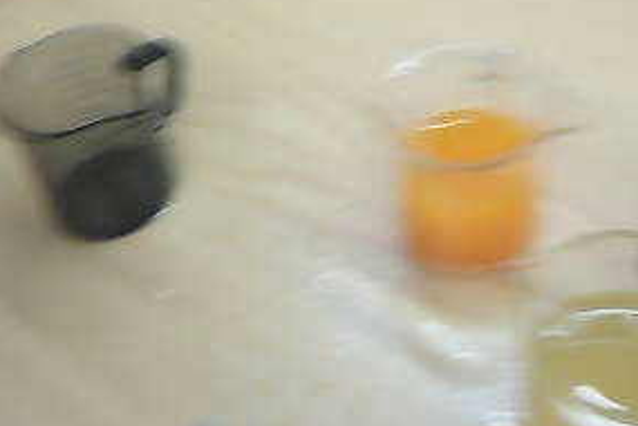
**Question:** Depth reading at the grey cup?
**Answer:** 35.4 centimeters.

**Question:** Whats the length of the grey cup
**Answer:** 8.2 centimeters.

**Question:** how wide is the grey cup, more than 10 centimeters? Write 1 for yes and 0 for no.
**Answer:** 0

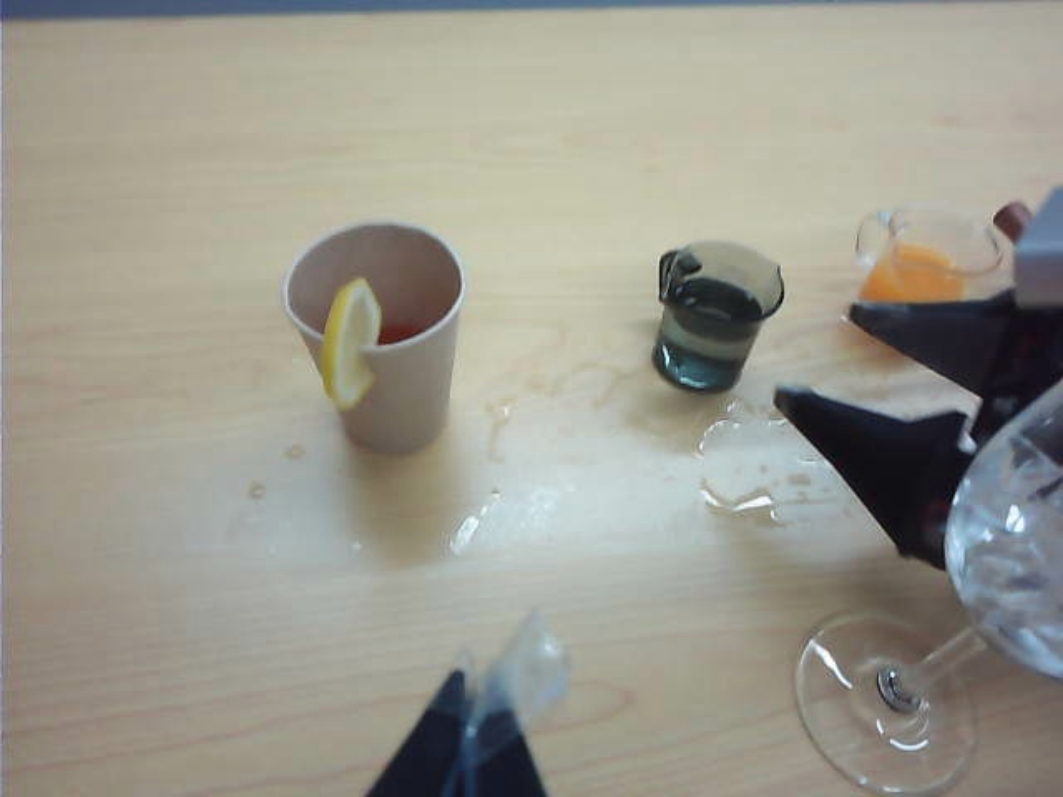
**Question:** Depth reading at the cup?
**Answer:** 37.1 centimeters.

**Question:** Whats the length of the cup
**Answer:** 8.1 centimeters.

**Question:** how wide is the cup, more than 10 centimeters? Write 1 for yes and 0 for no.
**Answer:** 0

